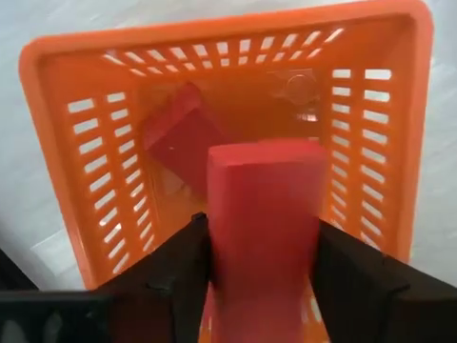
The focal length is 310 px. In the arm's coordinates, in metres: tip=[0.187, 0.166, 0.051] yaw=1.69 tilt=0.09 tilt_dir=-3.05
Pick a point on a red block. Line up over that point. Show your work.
Red block: at (266, 219)
Going straight down, the gripper lands at: (258, 228)
Error right in the picture ≈ -0.001 m
Error up in the picture ≈ 0.015 m
Picture right, in the arm's axes = (cos(yaw), sin(yaw)) = (cos(1.69), sin(1.69)) = (-0.119, 0.993)
Picture up, in the arm's axes = (-sin(yaw), cos(yaw)) = (-0.993, -0.119)
Move = error right × picture right + error up × picture up = -0.001 × (-0.119, 0.993) + 0.015 × (-0.993, -0.119) = (-0.015, -0.003) m
Goal = tip + move = (0.187, 0.166) + (-0.015, -0.003) = (0.172, 0.163) m
Length of the move = √((-0.015)² + (-0.003)²) = 0.015 m
Lined up before moving (within 0.02 m)? 0.015 < 0.02, so yes
